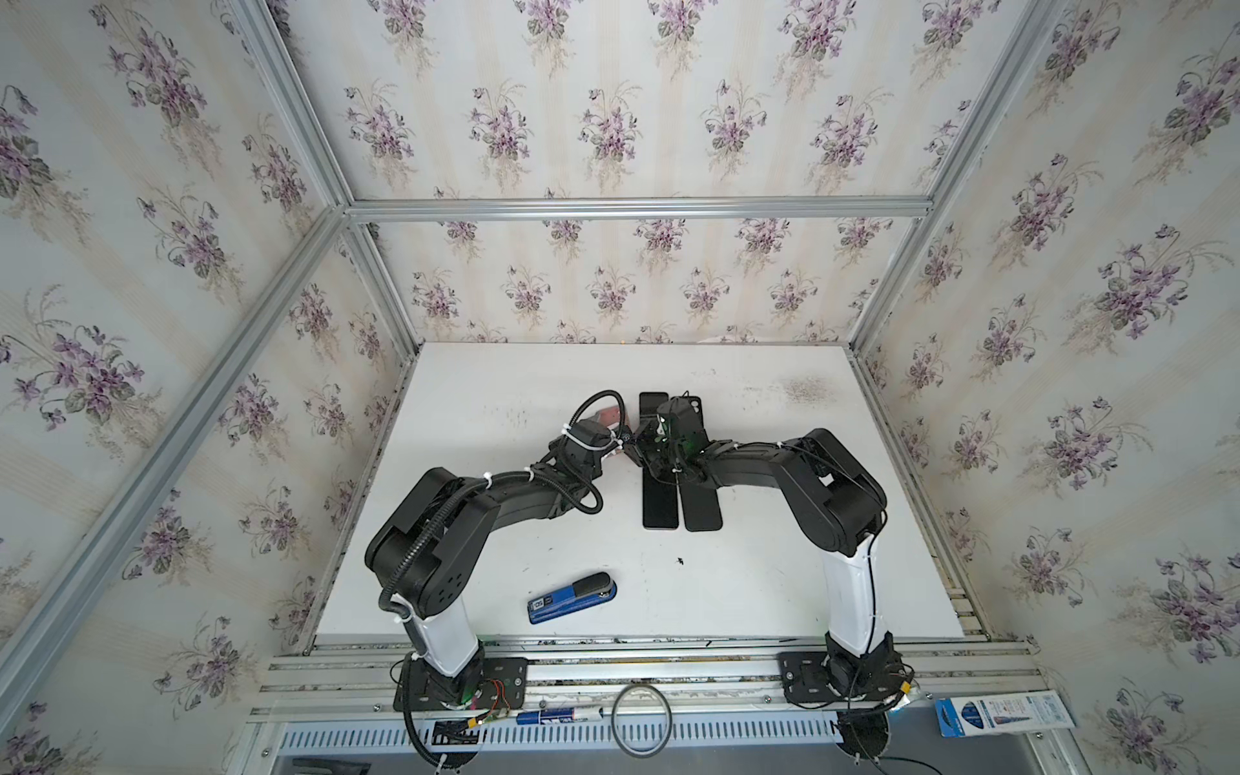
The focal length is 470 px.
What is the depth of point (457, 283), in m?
1.16
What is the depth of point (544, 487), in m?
0.64
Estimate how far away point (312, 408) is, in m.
0.89
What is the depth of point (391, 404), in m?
1.16
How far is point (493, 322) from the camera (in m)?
1.24
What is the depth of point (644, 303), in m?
1.21
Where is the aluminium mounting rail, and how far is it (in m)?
(696, 674), 0.758 m
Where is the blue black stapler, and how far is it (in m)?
(599, 586), 0.791 m
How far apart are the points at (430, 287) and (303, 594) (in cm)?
70.6
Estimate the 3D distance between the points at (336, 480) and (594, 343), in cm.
66.8
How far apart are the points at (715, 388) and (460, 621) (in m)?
0.78
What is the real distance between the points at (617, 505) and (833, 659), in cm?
44.2
